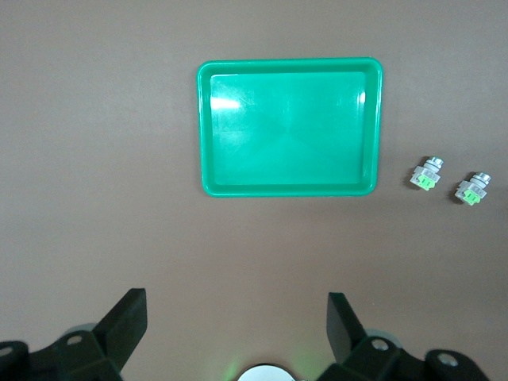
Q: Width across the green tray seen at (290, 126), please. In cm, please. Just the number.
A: 33.6
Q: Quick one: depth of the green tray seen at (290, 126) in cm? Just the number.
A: 59.5
